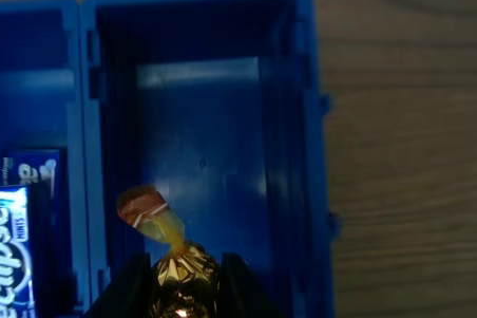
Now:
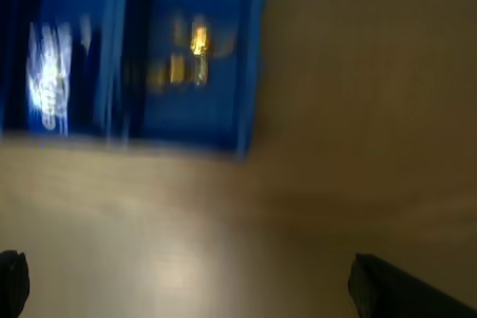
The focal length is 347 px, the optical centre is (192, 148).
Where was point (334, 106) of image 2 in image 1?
[399, 227]
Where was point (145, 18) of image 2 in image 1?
[133, 154]
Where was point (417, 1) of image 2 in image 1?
out of view
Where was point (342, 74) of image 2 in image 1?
[404, 182]
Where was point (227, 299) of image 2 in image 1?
out of view
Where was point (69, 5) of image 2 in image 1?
[25, 138]
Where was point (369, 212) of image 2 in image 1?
out of view
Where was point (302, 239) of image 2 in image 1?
out of view
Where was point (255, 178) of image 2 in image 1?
out of view
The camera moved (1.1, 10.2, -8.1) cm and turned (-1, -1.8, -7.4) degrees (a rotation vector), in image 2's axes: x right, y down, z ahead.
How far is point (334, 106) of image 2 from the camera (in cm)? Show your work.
Match in image 1: (399, 227)
Lens distortion: small
With the camera's turn undone = (399, 227) rotated by (1, 1.8, 7.4) degrees = (401, 249)
Shift in y = 249 - 106 = 143 px
Pixels from centre = 249 - 148 = 101 px
Depth = (focal length * move down - pixels from centre * move ahead) / shift = (347 * 10.2 - 101 * (-8.1)) / 143 = (3539.4 - (-818.1)) / 143 = 4357.5 / 143 = 30.5 cm
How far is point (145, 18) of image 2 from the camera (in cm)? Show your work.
Match in image 1: (133, 154)
Lens distortion: small
With the camera's turn undone = (133, 154) rotated by (1, 1.8, 7.4) degrees = (144, 141)
Shift in y = 141 - 18 = 123 px
Pixels from centre = 141 - 148 = -7 px
Depth = (focal length * move down - pixels from centre * move ahead) / shift = (347 * 10.2 - (-7) * (-8.1)) / 123 = (3539.4 - 56.7) / 123 = 3482.7 / 123 = 28.3 cm
